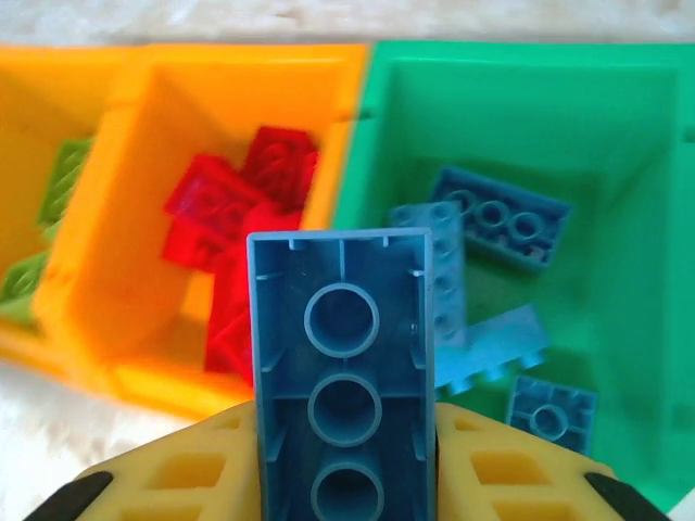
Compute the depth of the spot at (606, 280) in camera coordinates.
178 mm

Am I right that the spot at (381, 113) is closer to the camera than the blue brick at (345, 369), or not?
nope

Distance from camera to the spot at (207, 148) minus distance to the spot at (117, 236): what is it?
50 mm

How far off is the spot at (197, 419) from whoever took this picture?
203 mm

